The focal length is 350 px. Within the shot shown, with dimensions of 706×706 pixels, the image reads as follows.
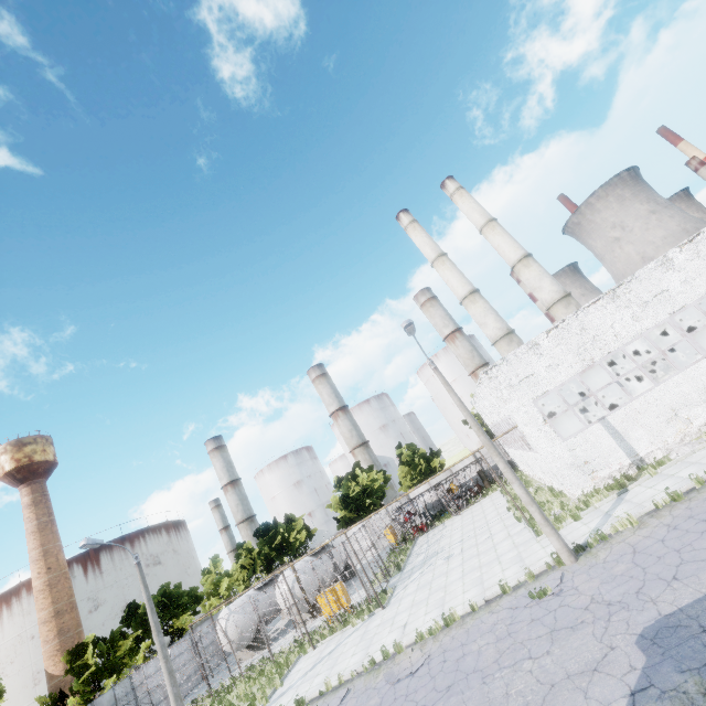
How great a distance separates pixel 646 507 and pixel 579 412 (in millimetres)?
14500

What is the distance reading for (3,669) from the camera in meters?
79.3

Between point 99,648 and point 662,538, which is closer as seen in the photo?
point 662,538

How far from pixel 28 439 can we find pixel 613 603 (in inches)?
3177

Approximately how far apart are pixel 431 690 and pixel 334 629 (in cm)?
1270

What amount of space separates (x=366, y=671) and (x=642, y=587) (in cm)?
1066

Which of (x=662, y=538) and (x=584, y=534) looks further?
(x=584, y=534)

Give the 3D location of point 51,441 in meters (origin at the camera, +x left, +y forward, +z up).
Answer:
(54.19, 63.41, -15.95)

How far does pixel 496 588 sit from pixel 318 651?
11936mm

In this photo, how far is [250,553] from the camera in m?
46.1

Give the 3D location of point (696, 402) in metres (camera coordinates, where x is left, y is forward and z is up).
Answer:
(-16.61, 17.06, -2.37)

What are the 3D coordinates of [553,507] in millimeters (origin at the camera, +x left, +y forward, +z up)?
(-10927, 19266, -8459)

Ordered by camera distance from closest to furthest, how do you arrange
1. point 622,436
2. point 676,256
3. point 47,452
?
point 622,436
point 676,256
point 47,452

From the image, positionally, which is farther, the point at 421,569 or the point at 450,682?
the point at 421,569

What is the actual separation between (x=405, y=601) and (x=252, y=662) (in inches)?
530

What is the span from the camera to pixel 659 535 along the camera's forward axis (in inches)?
435

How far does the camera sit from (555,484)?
68.4 feet

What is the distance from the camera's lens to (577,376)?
1880 centimetres

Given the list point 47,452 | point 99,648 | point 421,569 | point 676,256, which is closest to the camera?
point 676,256

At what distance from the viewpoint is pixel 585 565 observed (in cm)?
1193

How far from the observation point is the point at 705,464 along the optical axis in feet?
44.8

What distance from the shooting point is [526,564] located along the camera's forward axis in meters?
14.6

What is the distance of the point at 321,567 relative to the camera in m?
29.3
